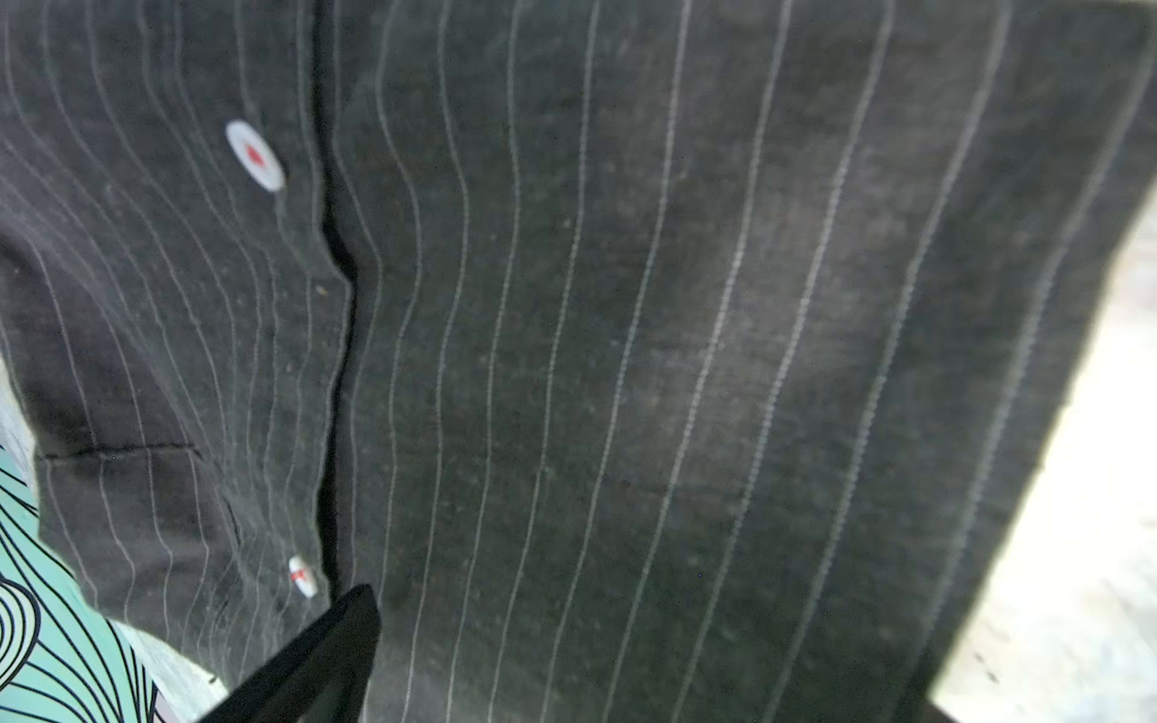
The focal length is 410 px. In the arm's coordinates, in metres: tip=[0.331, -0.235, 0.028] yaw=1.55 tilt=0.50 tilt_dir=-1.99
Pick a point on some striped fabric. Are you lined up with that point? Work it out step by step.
Striped fabric: pixel (620, 357)
Where the gripper would land: (566, 605)
Gap right in the image: about 0.014 m
Gap up in the image: about 0.059 m
Image right, in the arm's axes = (cos(yaw), sin(yaw)) = (cos(1.55), sin(1.55)) = (0.021, 1.000)
Image up, in the arm's axes = (-sin(yaw), cos(yaw)) = (-1.000, 0.021)
Move = gap right * image right + gap up * image up = 0.014 * (0.021, 1.000) + 0.059 * (-1.000, 0.021) = (-0.059, 0.015) m
Target = tip + move = (0.331, -0.235) + (-0.059, 0.015) = (0.272, -0.220) m
Length of the move = sqrt((-0.059)^2 + 0.015^2) = 0.061 m
Lined up (within 0.02 m)? 0.061 >= 0.02, so no
